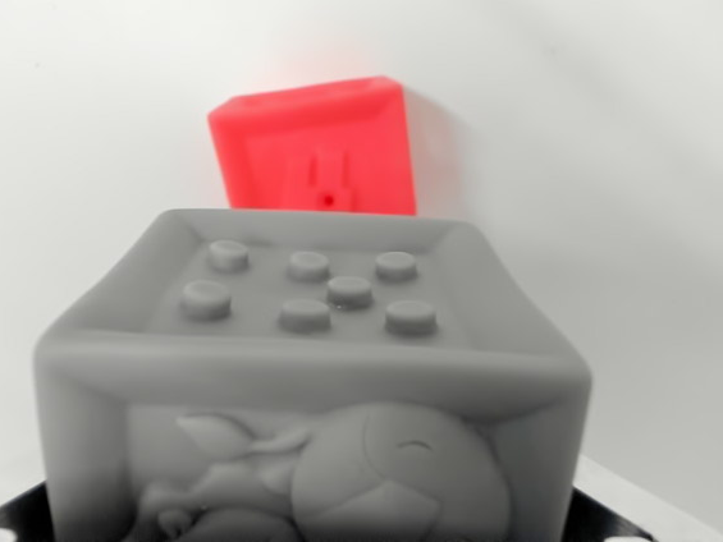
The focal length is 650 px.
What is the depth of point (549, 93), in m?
0.228
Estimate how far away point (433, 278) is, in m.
0.094
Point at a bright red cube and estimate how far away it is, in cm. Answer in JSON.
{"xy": [316, 148], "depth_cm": 18.5}
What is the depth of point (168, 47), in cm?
22.4
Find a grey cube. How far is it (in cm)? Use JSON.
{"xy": [314, 376], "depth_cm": 6.8}
